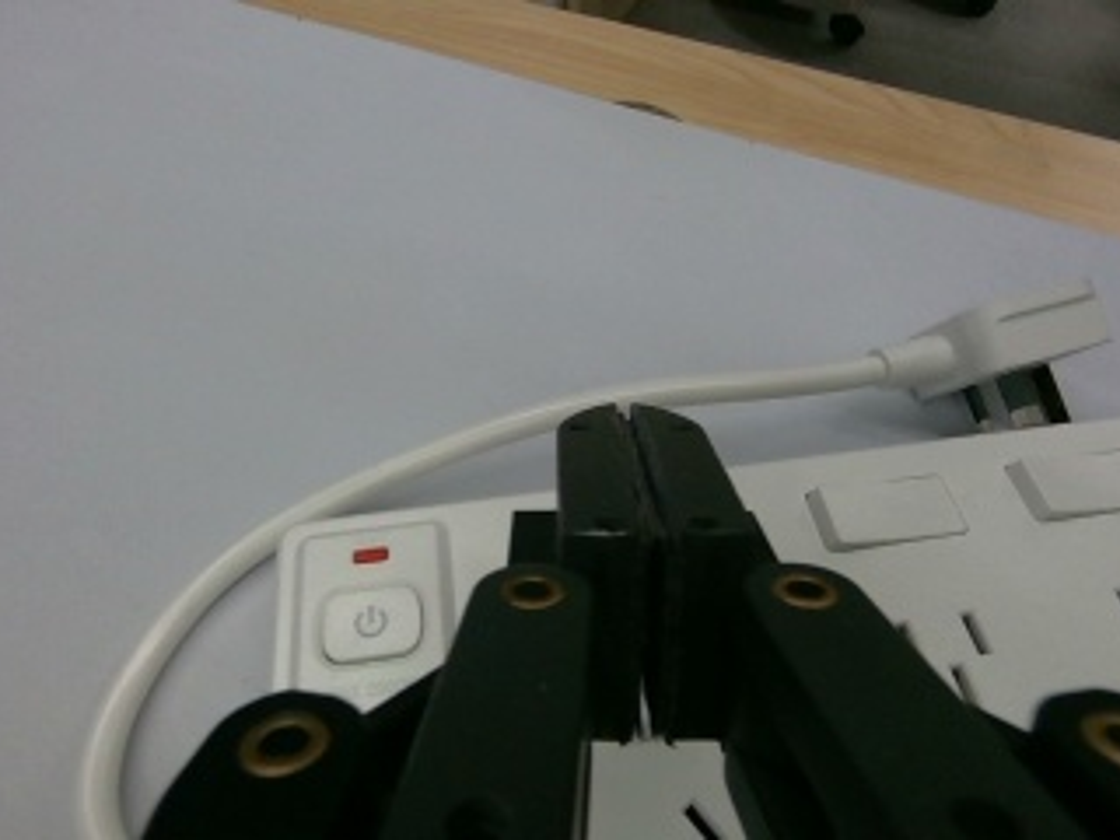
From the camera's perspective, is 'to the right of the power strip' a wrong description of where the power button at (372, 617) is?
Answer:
Yes
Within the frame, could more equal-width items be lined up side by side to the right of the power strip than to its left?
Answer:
No
